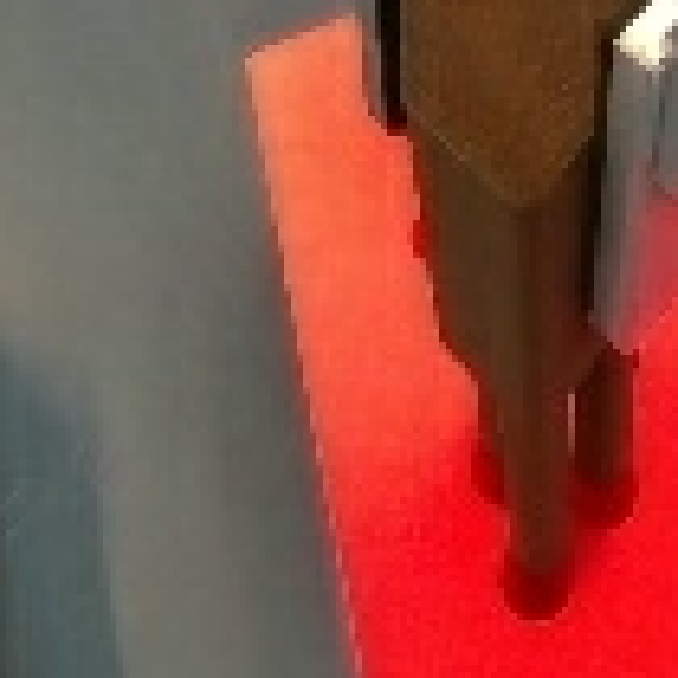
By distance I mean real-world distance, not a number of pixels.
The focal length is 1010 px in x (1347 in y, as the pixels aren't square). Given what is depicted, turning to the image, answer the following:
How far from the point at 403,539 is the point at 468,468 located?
0.69 inches

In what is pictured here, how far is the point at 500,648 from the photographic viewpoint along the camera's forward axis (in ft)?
0.626

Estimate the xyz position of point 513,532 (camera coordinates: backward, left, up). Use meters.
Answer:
(-0.187, -0.033, -0.027)

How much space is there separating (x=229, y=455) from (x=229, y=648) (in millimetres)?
42

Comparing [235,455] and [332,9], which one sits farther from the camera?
[332,9]

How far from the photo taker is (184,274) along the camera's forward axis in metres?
0.308

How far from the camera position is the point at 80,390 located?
0.976 ft

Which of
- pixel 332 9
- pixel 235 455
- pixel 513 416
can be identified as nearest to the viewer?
pixel 513 416

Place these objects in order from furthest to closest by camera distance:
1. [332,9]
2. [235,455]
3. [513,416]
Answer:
1. [332,9]
2. [235,455]
3. [513,416]

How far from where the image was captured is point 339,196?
0.803ft

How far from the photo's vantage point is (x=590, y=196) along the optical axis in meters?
0.124

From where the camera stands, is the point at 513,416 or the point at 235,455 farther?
the point at 235,455

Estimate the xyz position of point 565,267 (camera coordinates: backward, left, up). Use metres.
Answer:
(-0.129, -0.030, 0.007)

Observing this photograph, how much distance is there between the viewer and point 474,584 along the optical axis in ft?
0.647

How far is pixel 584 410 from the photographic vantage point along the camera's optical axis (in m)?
0.184

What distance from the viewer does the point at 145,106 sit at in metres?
0.340

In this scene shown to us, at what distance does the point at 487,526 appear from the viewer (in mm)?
202

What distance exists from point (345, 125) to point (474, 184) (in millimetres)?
134

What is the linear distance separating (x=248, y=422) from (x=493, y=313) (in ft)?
0.496

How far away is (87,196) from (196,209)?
37 millimetres

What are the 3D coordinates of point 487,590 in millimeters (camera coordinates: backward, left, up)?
(-196, -30, -37)

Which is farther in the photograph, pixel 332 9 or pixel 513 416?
pixel 332 9
